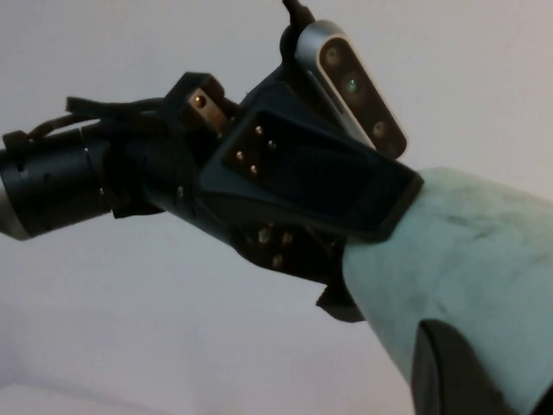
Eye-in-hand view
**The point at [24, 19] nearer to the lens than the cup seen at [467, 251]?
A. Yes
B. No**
B

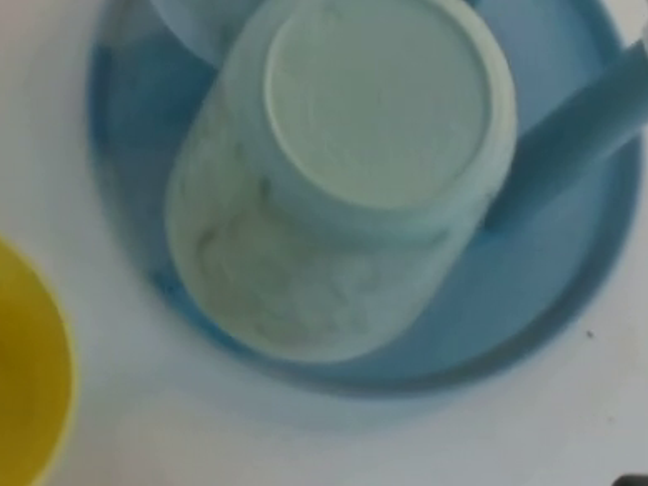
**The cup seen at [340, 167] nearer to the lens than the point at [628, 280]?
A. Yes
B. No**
A

